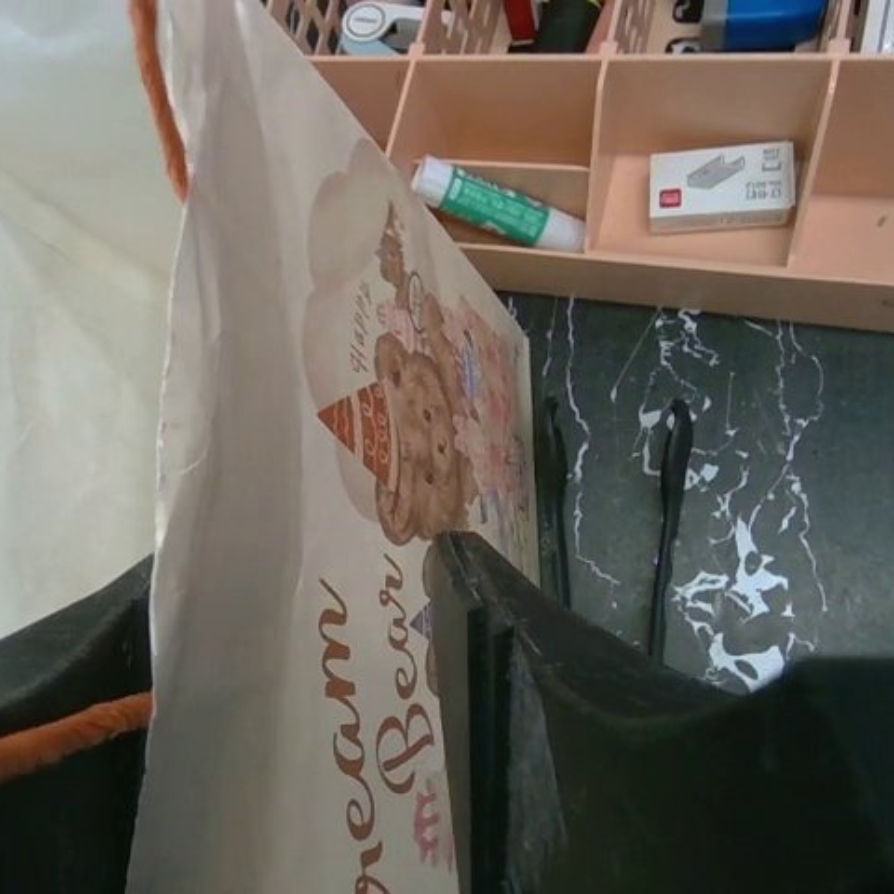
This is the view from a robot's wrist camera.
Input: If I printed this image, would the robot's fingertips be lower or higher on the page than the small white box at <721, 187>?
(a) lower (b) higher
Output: (a) lower
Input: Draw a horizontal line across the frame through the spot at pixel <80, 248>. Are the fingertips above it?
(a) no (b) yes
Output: (a) no
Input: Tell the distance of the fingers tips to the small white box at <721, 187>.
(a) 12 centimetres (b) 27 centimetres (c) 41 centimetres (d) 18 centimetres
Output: (b) 27 centimetres
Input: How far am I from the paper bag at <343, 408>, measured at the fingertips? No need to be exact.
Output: 3 centimetres
